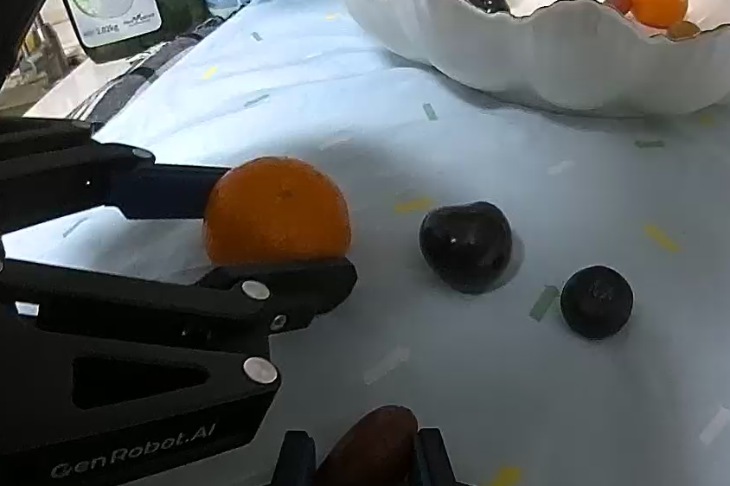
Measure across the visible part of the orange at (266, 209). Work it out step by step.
True span ~ 4.3 cm
Edge pixels: (205, 213), (346, 204)
Apparent span = sqrt((346 - 205)**2 + (213 - 204)**2) = 141 px
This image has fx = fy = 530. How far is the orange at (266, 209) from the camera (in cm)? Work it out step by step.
Depth = focal length * true span / apparent span = 530 * 4.3 / 141 = 16.2 cm
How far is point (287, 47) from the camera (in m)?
0.312
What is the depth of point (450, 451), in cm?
12.8
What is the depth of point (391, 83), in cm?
25.5
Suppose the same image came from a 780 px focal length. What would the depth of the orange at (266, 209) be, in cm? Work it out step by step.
Depth = focal length * true span / apparent span = 780 * 4.3 / 141 = 23.8 cm
